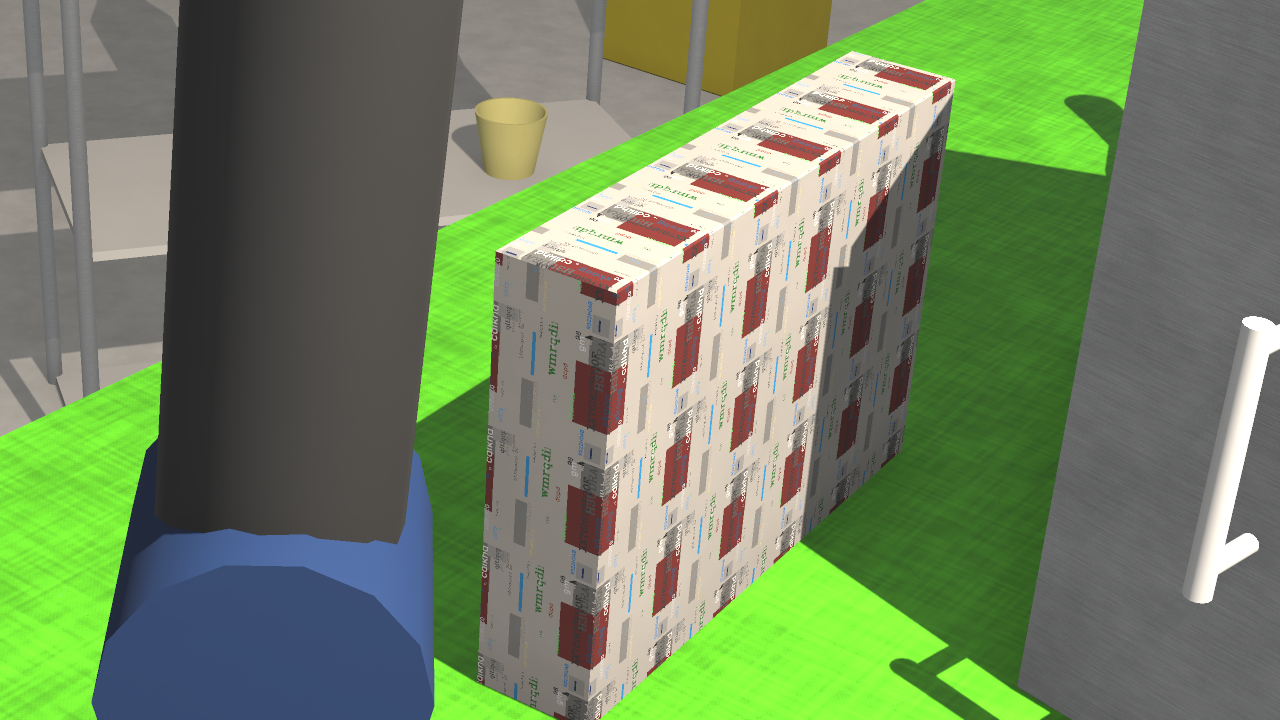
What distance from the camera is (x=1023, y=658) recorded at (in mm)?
898

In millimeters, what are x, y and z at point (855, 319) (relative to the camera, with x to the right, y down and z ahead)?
(95, -18, 970)

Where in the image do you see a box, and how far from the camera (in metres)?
(700,376), 0.852 metres

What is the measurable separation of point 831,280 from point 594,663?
0.199m

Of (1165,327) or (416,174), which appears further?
(1165,327)

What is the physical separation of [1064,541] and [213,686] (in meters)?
0.387

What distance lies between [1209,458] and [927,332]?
396 mm

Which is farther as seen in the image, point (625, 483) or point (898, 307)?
point (898, 307)

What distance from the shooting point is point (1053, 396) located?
1.136 metres

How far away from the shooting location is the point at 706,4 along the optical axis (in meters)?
2.512

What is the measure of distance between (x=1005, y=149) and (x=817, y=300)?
539 mm

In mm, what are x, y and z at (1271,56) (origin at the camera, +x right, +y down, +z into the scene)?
(211, -101, 735)

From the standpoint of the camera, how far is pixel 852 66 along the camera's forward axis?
98.8cm

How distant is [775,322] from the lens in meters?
0.897

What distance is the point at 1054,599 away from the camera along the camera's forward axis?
0.877 metres

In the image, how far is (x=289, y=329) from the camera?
567mm

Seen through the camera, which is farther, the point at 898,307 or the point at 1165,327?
the point at 898,307

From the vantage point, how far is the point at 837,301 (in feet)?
3.104
